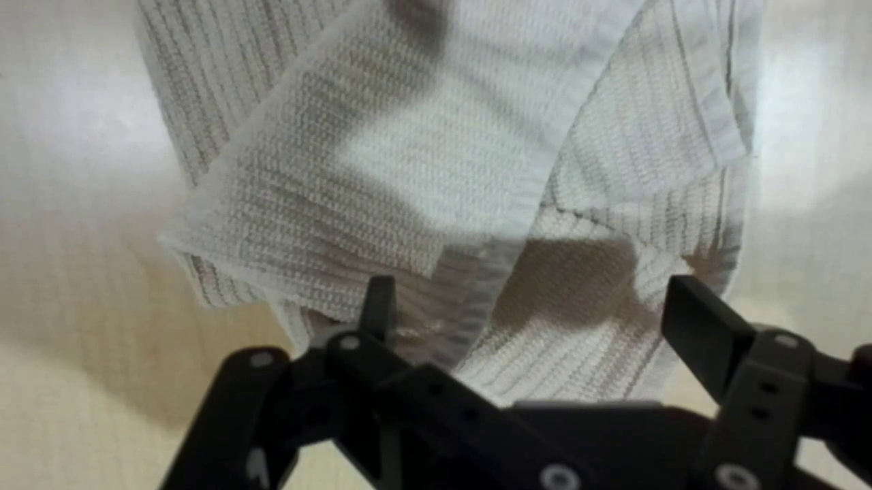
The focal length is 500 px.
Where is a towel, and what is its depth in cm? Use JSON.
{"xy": [482, 148], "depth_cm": 19.6}
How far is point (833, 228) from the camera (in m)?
0.204
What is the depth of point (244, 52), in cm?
19.3
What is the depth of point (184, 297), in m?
0.228
